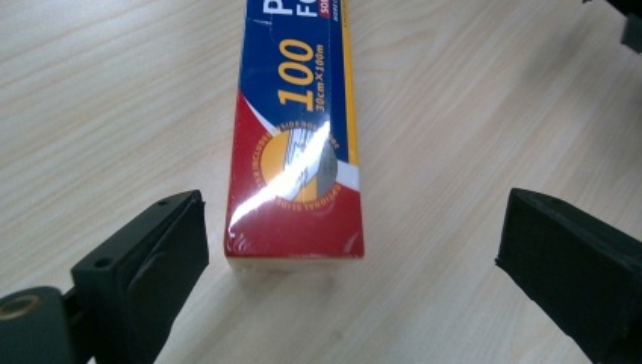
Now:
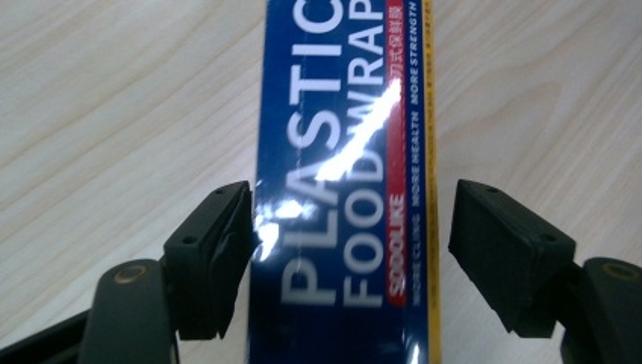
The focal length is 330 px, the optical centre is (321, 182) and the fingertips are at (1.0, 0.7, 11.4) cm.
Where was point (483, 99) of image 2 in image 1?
[387, 35]
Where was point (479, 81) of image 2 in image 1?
[384, 25]
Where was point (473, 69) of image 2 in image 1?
[379, 18]
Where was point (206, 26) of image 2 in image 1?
out of view
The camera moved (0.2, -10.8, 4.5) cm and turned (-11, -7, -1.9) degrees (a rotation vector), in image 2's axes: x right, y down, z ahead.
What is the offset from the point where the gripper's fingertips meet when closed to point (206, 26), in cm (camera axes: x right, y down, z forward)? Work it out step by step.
Match in image 1: out of view, so can't triangulate
Depth: about 14.5 cm
Right of the camera = (x - centre x) * depth / focal length = (206 - 321) * 14.5 / 330 = -5.1 cm
Down from the camera = (y - centre y) * depth / focal length = (26 - 182) * 14.5 / 330 = -6.9 cm
Offset = (right, down, depth) - fingertips = (-5.1, -6.9, 14.5) - (1.0, 0.7, 11.4) = (-6.1, -7.6, 3.1) cm
Is that point where the fingertips would close? no
